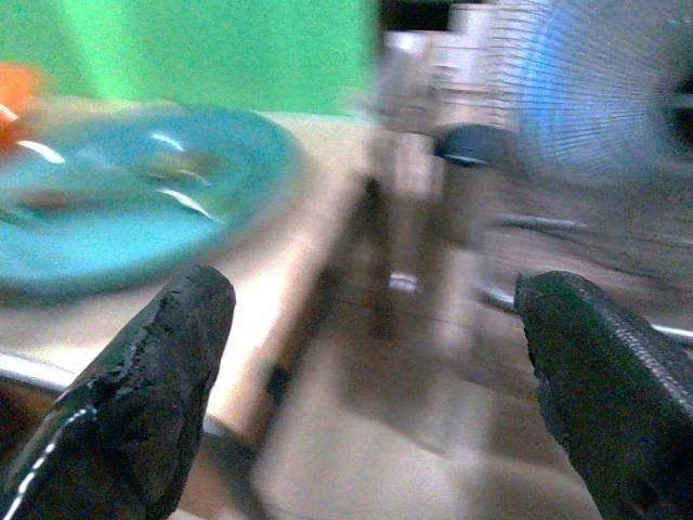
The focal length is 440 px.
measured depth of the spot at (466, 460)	0.803 m
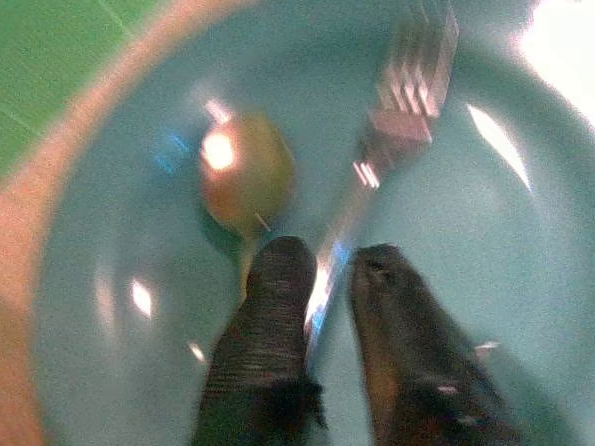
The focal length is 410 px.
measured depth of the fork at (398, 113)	0.146 m
